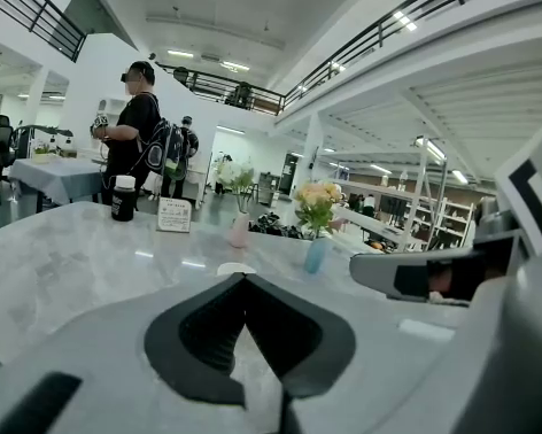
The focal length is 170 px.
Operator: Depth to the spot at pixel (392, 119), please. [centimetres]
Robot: 267.4
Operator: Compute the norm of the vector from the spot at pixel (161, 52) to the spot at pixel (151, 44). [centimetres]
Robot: 47.1
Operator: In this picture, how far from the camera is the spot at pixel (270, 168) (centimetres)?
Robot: 543.3
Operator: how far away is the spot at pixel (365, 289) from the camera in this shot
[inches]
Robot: 21.0
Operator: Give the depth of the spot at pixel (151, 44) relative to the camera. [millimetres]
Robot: 3076
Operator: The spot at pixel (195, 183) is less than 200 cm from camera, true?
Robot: no
